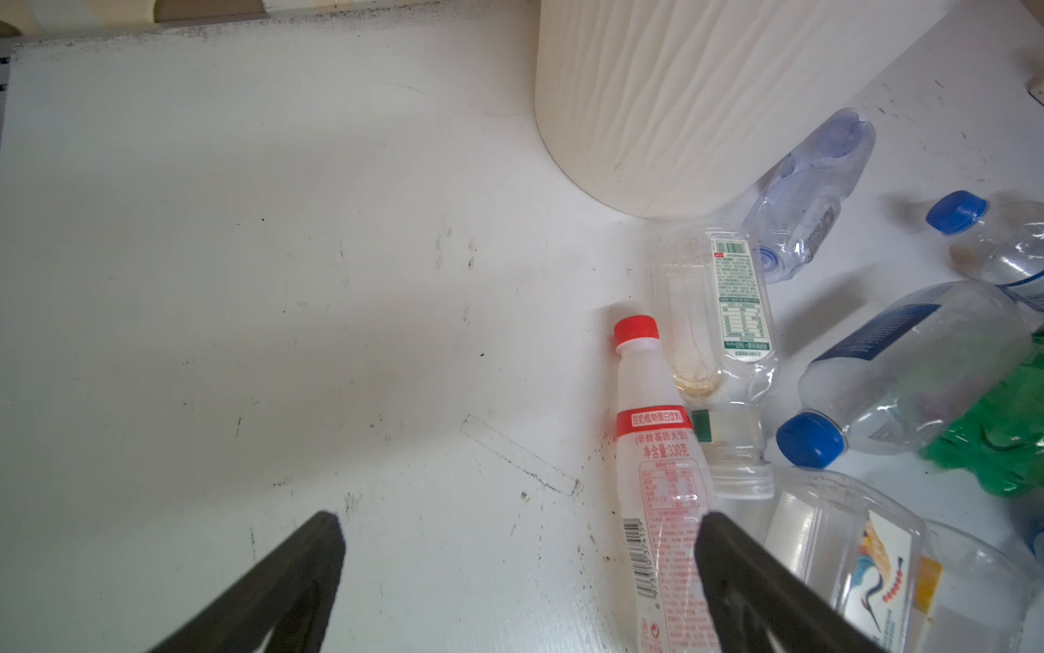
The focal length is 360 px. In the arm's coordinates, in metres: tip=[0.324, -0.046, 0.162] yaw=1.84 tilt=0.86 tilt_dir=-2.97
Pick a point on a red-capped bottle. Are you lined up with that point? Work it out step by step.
Red-capped bottle: at (665, 488)
Where the gripper would land if lowered straight down: (495, 502)
Offset right in the image ≈ 0.089 m
Offset up in the image ≈ 0.008 m
Image right, in the arm's axes = (cos(yaw), sin(yaw)) = (cos(1.84), sin(1.84)) = (-0.266, 0.964)
Image up, in the arm's axes = (-sin(yaw), cos(yaw)) = (-0.964, -0.266)
Move = offset right · image right + offset up · image up = 0.089 · (-0.266, 0.964) + 0.008 · (-0.964, -0.266) = (-0.031, 0.084) m
Target = tip + move = (0.324, -0.046) + (-0.031, 0.084) = (0.293, 0.038) m
Distance to move = √((-0.031)² + 0.084²) = 0.090 m
Lined up (within 0.02 m)? 0.090 ≥ 0.02, so no
